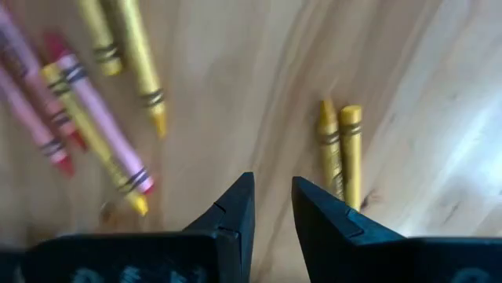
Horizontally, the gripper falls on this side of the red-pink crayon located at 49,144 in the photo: right
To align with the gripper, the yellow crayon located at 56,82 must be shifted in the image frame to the right.
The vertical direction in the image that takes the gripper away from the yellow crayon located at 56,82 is down.
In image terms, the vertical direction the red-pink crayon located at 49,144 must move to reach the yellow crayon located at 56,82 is up.
